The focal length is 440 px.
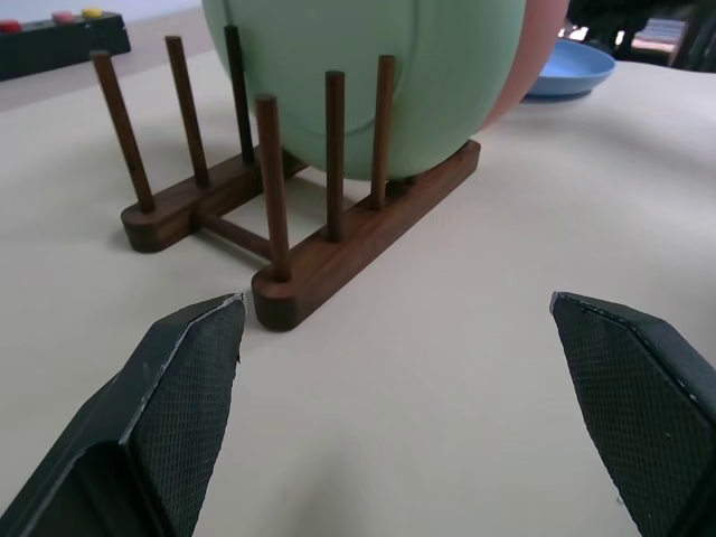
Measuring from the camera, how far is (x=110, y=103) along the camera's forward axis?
0.704 ft

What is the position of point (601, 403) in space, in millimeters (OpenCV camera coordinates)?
(46, 25, 83)

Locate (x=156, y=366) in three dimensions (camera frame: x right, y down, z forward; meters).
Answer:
(-0.030, 0.014, 0.065)

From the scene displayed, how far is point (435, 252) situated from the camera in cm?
25.8

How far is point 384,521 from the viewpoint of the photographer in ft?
0.453

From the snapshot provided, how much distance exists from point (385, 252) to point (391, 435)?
0.119 meters

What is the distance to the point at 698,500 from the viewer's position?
0.062m

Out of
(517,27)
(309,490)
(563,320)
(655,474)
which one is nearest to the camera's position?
(655,474)

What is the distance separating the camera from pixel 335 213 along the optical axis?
22.1cm

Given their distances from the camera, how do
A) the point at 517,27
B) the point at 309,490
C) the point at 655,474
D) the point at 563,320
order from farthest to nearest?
the point at 517,27, the point at 309,490, the point at 563,320, the point at 655,474

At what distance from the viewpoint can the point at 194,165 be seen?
26.8 cm

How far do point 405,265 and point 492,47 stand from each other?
0.115 metres

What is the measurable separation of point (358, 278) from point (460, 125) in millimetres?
95

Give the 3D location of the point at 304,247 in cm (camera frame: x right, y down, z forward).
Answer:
(-2.7, -1.2, 22.4)

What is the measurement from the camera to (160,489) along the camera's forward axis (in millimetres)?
62

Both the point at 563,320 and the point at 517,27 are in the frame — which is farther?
the point at 517,27

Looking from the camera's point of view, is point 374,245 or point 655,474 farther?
point 374,245

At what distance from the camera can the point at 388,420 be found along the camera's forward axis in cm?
16.7

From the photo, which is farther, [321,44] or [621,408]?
[321,44]

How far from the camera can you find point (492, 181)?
1.069 feet

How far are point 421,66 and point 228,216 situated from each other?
0.477 feet

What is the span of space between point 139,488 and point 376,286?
17.9 centimetres

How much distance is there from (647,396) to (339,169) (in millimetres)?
164
